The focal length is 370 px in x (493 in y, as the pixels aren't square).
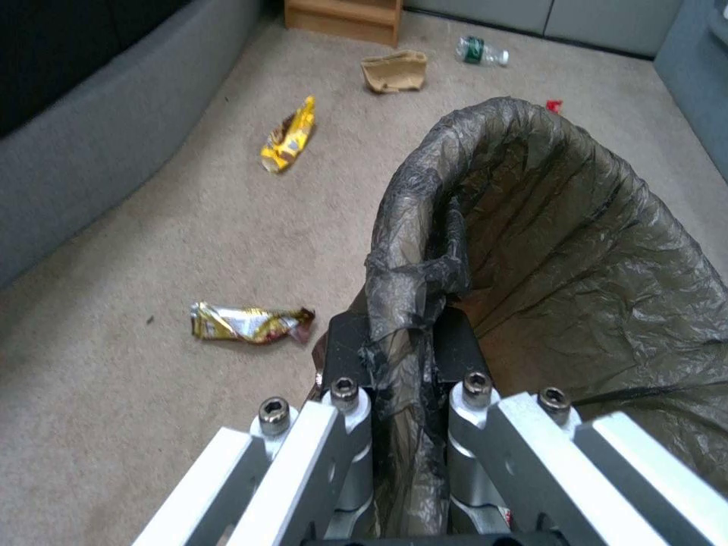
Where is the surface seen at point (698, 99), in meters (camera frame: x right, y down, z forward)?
(1.040, -0.411, 1.137)

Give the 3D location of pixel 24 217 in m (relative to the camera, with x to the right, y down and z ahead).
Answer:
(-0.572, -0.075, 0.622)

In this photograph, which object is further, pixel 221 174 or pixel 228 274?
pixel 221 174

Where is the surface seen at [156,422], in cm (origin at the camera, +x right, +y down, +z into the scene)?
(-29.3, 15.5, 52.4)

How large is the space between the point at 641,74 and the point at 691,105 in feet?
0.78

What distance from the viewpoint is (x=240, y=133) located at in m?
0.93

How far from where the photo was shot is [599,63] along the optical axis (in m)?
1.37

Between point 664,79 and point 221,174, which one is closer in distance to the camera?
point 221,174

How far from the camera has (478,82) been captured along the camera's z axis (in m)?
1.19

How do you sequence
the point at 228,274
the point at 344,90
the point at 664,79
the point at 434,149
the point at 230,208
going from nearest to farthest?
the point at 434,149, the point at 228,274, the point at 230,208, the point at 344,90, the point at 664,79

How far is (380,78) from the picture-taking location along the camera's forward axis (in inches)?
42.87

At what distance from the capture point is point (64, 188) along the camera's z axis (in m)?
0.67

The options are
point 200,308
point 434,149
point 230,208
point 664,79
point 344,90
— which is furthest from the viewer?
point 664,79

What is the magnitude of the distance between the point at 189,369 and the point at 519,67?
126.7 cm

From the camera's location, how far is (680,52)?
125.4 centimetres

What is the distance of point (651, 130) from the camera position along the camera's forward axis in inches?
43.86

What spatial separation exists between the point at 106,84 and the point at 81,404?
45.6 cm

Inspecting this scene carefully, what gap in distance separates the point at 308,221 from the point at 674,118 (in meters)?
1.22

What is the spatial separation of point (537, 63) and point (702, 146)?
1.740 ft

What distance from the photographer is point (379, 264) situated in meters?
0.12

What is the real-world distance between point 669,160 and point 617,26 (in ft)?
1.96

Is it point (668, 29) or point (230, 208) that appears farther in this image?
point (668, 29)

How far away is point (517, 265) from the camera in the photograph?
0.676ft
